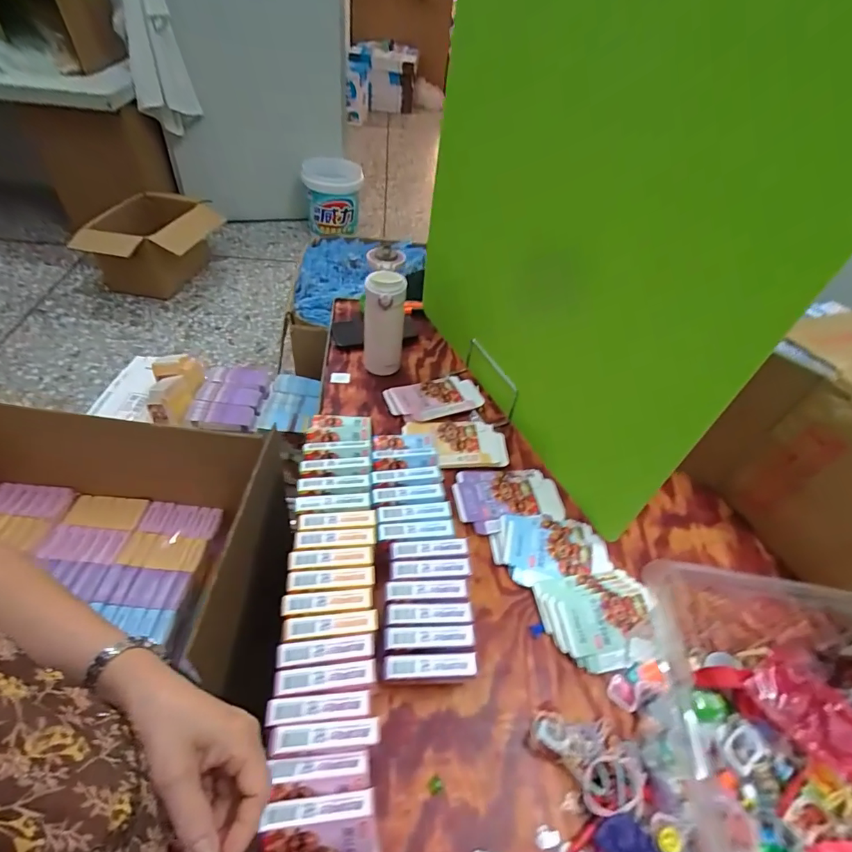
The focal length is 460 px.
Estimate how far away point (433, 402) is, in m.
0.82
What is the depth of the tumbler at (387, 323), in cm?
79.4
